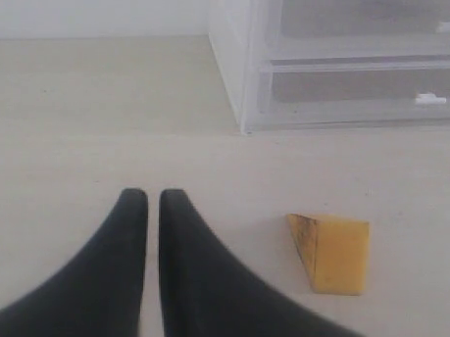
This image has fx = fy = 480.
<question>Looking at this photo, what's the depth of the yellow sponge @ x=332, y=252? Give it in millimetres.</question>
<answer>Roughly 318 millimetres from the viewpoint.</answer>
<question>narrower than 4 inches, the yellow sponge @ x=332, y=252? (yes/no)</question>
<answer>yes</answer>
